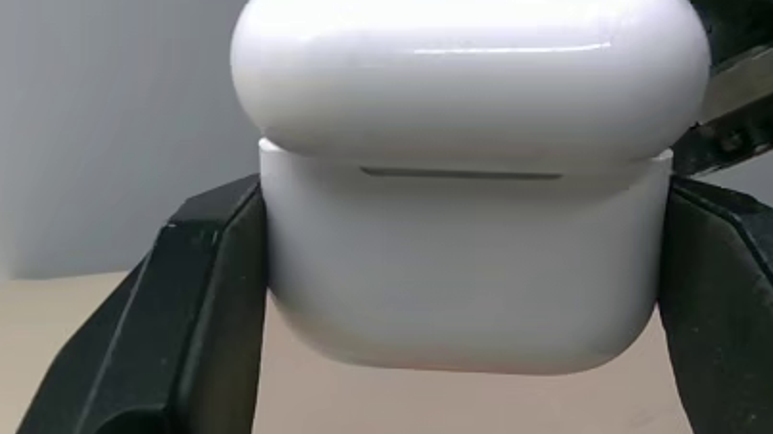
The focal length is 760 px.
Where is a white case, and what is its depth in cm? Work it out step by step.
Pixel: (465, 187)
Edge pixels: (262, 171), (671, 174)
Apparent size = √((671 − 262)² + (174 − 171)²) = 409 px
Physical size ≈ 4.8 cm
Distance = focal length × physical size ÷ apparent size = 760 × 4.8 ÷ 409 = 8.9 cm
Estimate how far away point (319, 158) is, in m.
0.081
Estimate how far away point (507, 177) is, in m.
0.086
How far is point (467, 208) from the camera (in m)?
0.088
